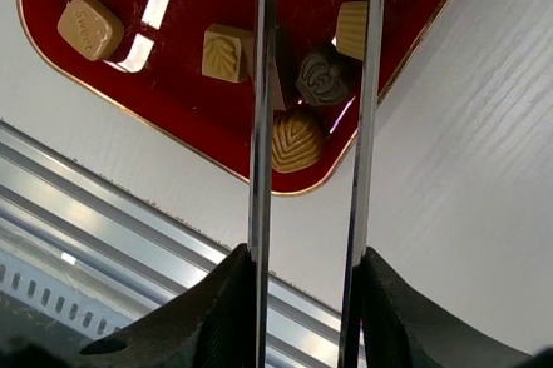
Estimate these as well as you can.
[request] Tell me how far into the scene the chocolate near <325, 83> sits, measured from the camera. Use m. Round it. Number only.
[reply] 0.22
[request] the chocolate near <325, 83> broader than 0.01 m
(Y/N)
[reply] Y
